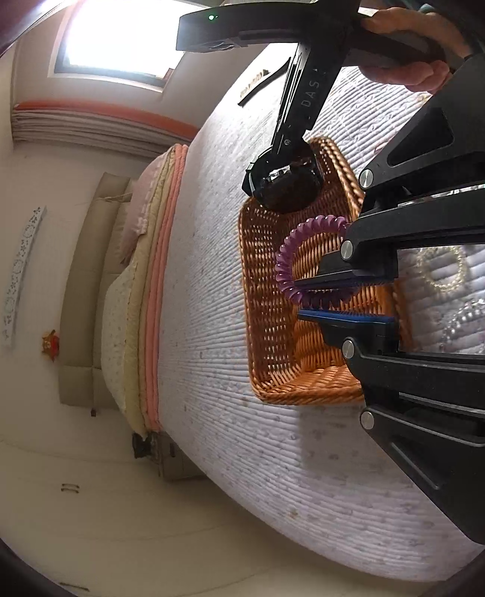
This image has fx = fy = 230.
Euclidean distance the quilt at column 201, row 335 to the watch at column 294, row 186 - 467 mm
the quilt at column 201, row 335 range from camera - 565 mm
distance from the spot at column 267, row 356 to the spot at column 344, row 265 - 210 mm
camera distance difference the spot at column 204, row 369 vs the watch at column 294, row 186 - 361 mm
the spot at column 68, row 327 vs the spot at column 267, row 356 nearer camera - the spot at column 267, row 356
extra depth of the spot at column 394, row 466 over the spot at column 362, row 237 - 78 mm
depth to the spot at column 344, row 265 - 80 mm
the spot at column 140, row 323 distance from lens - 974 mm
